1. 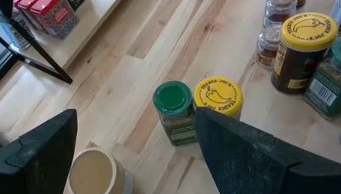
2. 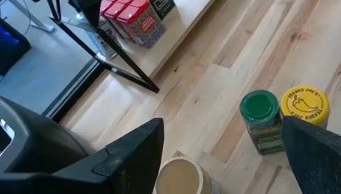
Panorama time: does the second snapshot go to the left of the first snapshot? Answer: yes
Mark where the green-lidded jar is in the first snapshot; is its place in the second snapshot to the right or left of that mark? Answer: right
